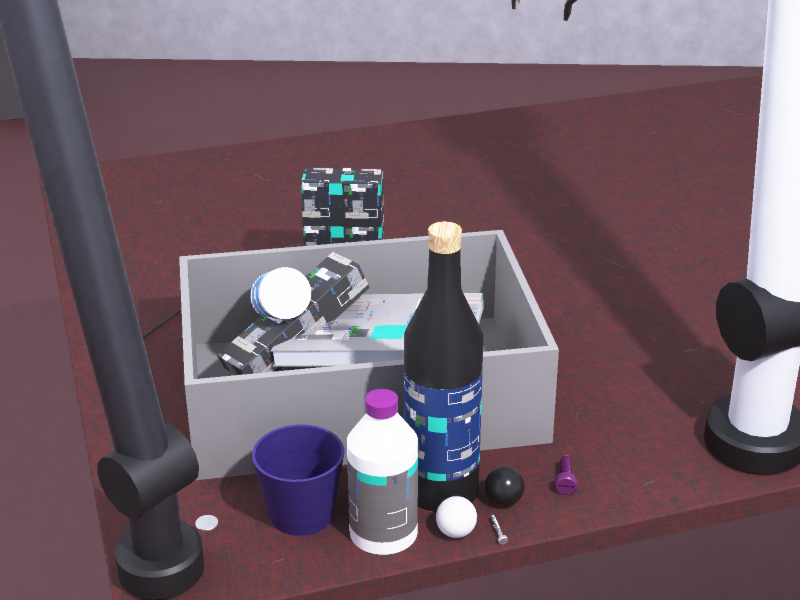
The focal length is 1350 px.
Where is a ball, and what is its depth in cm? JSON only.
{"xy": [456, 517], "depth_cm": 129.2}
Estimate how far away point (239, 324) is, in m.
1.60
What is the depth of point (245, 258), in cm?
155.5
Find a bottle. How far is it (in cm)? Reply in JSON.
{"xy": [444, 377], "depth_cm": 126.3}
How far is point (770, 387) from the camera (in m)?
1.36
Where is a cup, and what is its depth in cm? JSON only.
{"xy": [299, 462], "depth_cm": 135.5}
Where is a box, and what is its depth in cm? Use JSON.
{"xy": [323, 308], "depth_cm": 148.1}
